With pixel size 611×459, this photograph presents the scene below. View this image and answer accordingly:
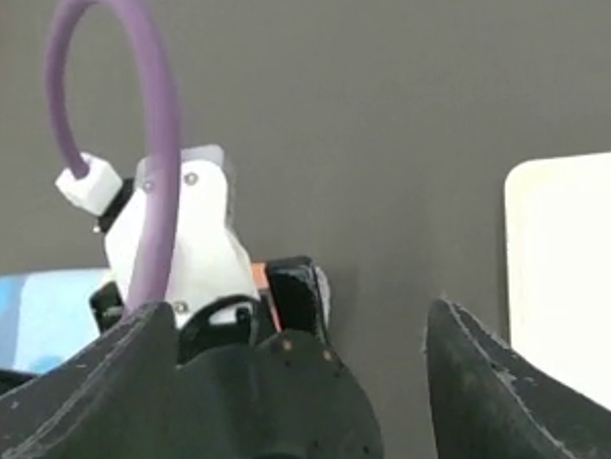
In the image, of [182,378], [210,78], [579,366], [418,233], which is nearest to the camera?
[182,378]

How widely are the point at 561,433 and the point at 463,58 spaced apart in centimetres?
49.6

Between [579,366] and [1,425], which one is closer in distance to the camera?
[1,425]

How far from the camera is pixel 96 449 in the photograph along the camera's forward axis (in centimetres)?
9.6

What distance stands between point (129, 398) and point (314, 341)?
154mm

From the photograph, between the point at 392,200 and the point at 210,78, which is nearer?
the point at 392,200

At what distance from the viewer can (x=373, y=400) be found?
1.556 feet

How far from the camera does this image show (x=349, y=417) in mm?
252

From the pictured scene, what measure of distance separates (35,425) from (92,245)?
53.1cm

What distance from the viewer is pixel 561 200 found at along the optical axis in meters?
0.442

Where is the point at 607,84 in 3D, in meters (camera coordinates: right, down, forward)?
(0.194, -0.093, 0.505)

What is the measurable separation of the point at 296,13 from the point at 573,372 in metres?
0.358

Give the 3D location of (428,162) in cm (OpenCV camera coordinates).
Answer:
(8.2, -4.5, 52.8)

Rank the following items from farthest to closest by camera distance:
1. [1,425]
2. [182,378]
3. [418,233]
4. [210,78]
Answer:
[210,78] → [418,233] → [182,378] → [1,425]

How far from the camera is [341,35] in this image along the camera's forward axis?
601 millimetres

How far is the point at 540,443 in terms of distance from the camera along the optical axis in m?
0.084

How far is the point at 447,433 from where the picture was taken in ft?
0.419

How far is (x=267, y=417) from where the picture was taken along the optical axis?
0.744 ft

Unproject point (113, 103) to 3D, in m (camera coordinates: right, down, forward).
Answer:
(-0.159, -0.105, 0.659)

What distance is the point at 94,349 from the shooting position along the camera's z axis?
116mm

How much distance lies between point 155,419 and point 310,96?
474 millimetres

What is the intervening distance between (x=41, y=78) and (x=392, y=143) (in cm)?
34.1
